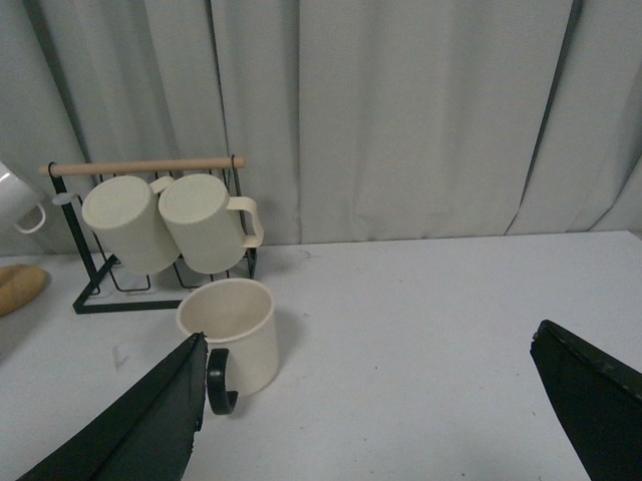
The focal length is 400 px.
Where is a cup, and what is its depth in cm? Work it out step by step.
Pixel: (197, 207)
Endpoints: (190, 175), (236, 263)
Size in the image = √((236 − 190)² + (263 − 175)²) = 99 px
Actual size ≈ 11.6 cm
Distance from the camera = focal length × actual size ÷ size in the image = 400 × 11.6 ÷ 99 = 46.9 cm
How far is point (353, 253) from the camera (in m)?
0.628
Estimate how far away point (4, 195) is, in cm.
47.0
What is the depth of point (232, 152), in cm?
53.8
